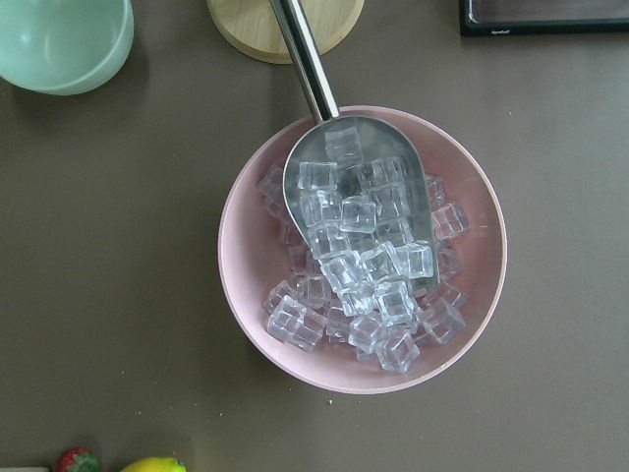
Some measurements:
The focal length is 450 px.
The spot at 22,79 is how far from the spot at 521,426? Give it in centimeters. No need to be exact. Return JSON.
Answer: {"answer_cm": 53}
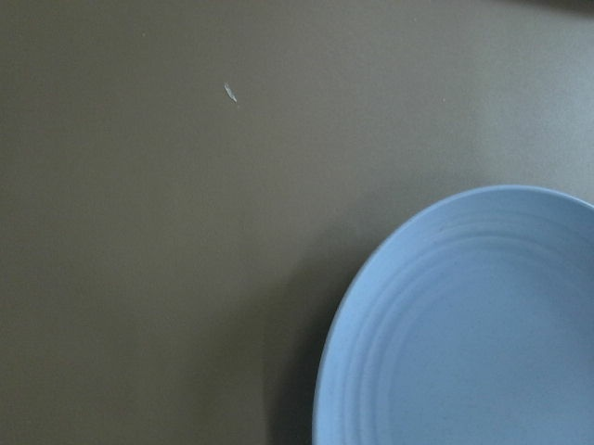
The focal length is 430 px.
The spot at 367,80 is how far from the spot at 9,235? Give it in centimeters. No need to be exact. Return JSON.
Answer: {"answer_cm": 20}
